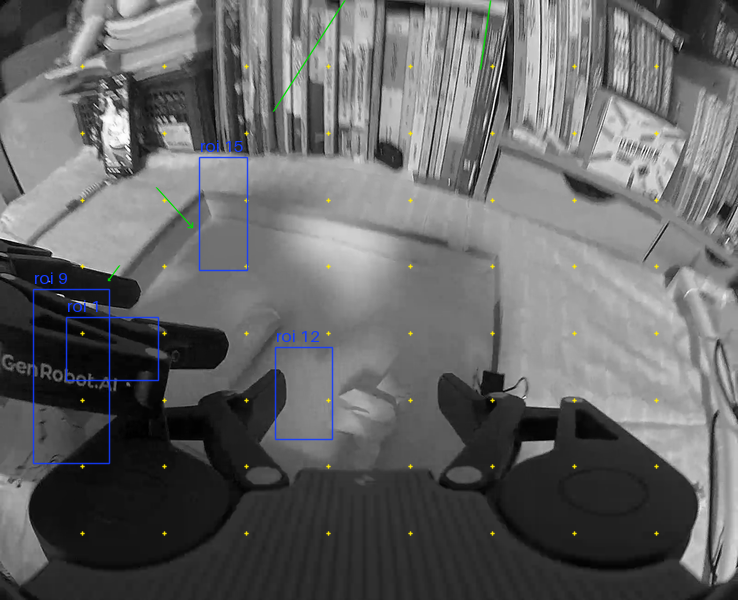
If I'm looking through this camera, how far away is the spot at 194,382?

21.4 centimetres

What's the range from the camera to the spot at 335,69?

34.6 centimetres

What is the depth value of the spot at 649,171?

27.4 centimetres

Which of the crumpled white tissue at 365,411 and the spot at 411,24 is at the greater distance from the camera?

The spot at 411,24

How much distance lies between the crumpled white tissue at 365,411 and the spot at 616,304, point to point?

28.6 centimetres

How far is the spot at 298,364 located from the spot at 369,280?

9.3 centimetres

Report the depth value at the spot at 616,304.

29.0 centimetres

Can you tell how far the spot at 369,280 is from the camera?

28.4 centimetres

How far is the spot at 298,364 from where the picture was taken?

23.2 centimetres

